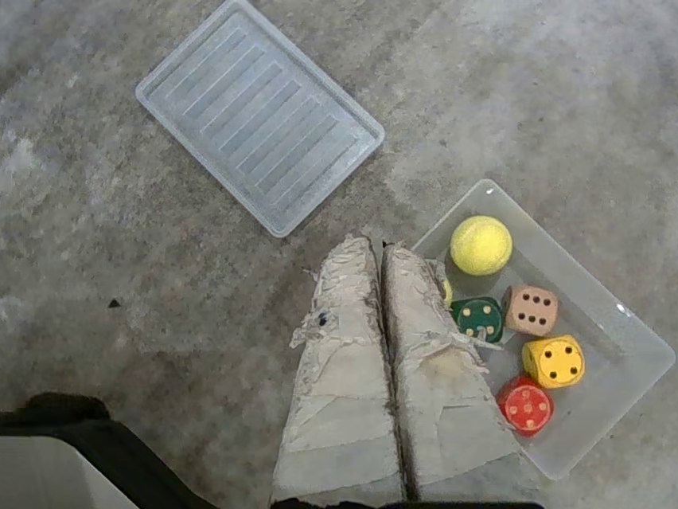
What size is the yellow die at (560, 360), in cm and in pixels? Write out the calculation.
True size ~ 5.9 cm
Edge pixels: (524, 367), (583, 357)
Size in the image = sqrt((583 - 524)**2 + (367 - 357)**2) = 60 px
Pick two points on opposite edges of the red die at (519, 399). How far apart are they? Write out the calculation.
True size ~ 5.5 cm
Edge pixels: (505, 385), (544, 425)
Size in the image = sqrt((544 - 505)**2 + (425 - 385)**2) = 56 px
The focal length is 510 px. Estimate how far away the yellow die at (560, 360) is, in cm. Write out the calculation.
Distance from the camera = focal length * true size / size in the image = 510 * 5.9 / 60 = 50.1 cm
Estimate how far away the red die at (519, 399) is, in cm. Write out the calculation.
Distance from the camera = focal length * true size / size in the image = 510 * 5.5 / 56 = 50.1 cm
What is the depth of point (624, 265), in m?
0.582
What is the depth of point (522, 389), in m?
0.523
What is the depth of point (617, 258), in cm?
58.3
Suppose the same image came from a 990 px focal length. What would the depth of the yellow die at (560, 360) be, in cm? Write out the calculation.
Distance from the camera = focal length * true size / size in the image = 990 * 5.9 / 60 = 97.3 cm
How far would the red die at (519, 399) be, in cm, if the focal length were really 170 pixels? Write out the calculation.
Distance from the camera = focal length * true size / size in the image = 170 * 5.5 / 56 = 16.7 cm
